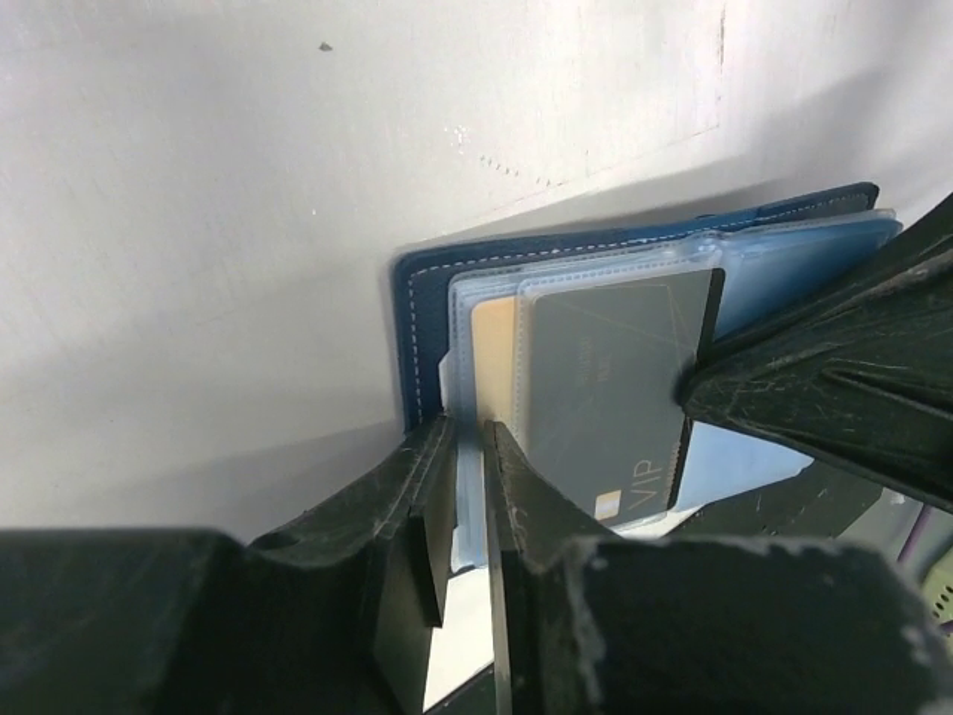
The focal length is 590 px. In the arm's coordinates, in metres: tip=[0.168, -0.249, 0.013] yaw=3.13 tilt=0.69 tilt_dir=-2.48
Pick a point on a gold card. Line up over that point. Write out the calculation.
Gold card: pixel (495, 350)
Going straight down, the gripper lands at: (461, 423)
Gap right in the picture ≈ 0.009 m
Gap up in the picture ≈ 0.020 m
Picture right, in the arm's axes = (cos(yaw), sin(yaw)) = (cos(3.13), sin(3.13)) = (-1.000, 0.012)
Picture up, in the arm's axes = (-sin(yaw), cos(yaw)) = (-0.012, -1.000)
Move = gap right * picture right + gap up * picture up = 0.009 * (-1.000, 0.012) + 0.020 * (-0.012, -1.000) = (-0.009, -0.020) m
Goal = tip + move = (0.168, -0.249) + (-0.009, -0.020) = (0.159, -0.269) m
Distance to move = sqrt((-0.009)^2 + (-0.020)^2) = 0.022 m
Lined up before the move (within 0.02 m)? 0.022 >= 0.02, so no
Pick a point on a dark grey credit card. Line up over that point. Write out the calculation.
Dark grey credit card: pixel (618, 380)
Going straight down, the gripper lands at: (461, 423)
Gap right in the picture ≈ 0.044 m
Gap up in the picture ≈ 0.006 m
Picture right, in the arm's axes = (cos(yaw), sin(yaw)) = (cos(3.13), sin(3.13)) = (-1.000, 0.012)
Picture up, in the arm's axes = (-sin(yaw), cos(yaw)) = (-0.012, -1.000)
Move = gap right * picture right + gap up * picture up = 0.044 * (-1.000, 0.012) + 0.006 * (-0.012, -1.000) = (-0.044, -0.005) m
Goal = tip + move = (0.168, -0.249) + (-0.044, -0.005) = (0.124, -0.254) m
Distance to move = sqrt((-0.044)^2 + (-0.005)^2) = 0.044 m
Lined up before the move (within 0.02 m)? 0.044 >= 0.02, so no
